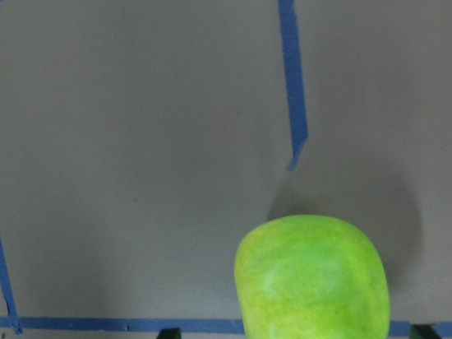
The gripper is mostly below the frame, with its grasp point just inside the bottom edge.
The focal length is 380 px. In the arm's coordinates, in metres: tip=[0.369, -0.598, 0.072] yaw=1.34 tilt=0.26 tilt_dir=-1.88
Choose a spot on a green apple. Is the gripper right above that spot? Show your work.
Green apple: pixel (311, 284)
Spot straight below the gripper: (305, 305)
Gap right in the picture ≈ 0.003 m
Gap up in the picture ≈ 0.011 m
Picture right, in the arm's axes = (cos(yaw), sin(yaw)) = (cos(1.34), sin(1.34)) = (0.229, 0.973)
Picture up, in the arm's axes = (-sin(yaw), cos(yaw)) = (-0.973, 0.229)
Move = gap right × picture right + gap up × picture up = 0.003 × (0.229, 0.973) + 0.011 × (-0.973, 0.229) = (-0.010, 0.005) m
Goal = tip + move = (0.369, -0.598) + (-0.010, 0.005) = (0.359, -0.593) m
Length of the move = √((-0.010)² + 0.005²) = 0.011 m
Lined up (within 0.02 m)? 0.011 < 0.02, so yes
